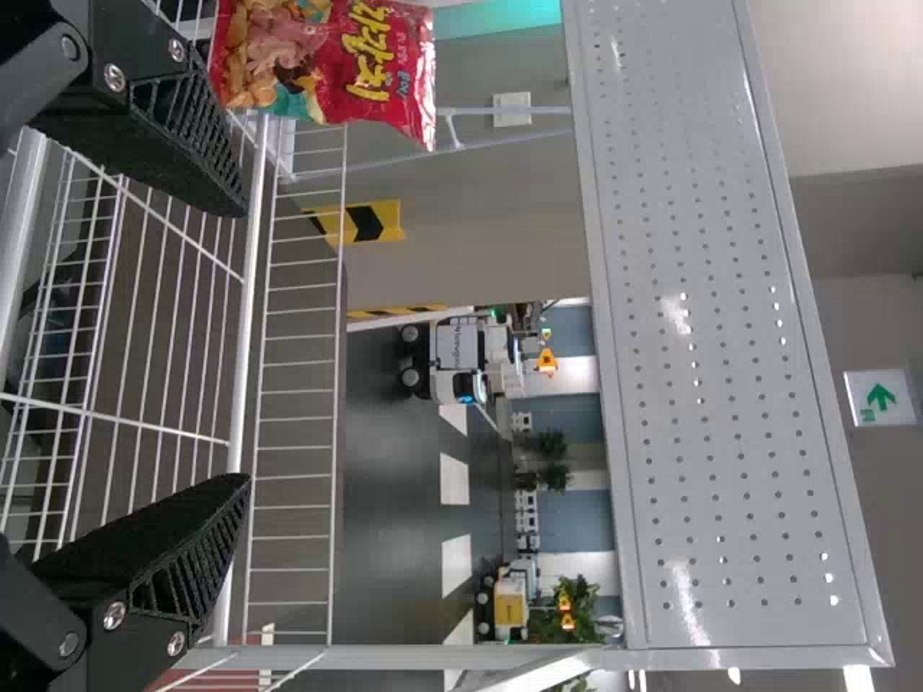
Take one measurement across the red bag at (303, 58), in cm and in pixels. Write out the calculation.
Actual span ≈ 21.7 cm
Opposite edges: (216, 46), (432, 78)
Apparent span = sqrt((432 - 216)^2 + (78 - 46)^2) = 218 px
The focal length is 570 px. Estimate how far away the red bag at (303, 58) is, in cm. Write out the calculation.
Distance = focal length * actual span / apparent span = 570 * 21.7 / 218 = 56.7 cm
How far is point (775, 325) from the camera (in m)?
0.50
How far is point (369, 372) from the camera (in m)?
4.34
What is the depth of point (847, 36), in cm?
168.7
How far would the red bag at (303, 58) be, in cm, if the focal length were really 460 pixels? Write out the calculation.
Distance = focal length * actual span / apparent span = 460 * 21.7 / 218 = 45.8 cm
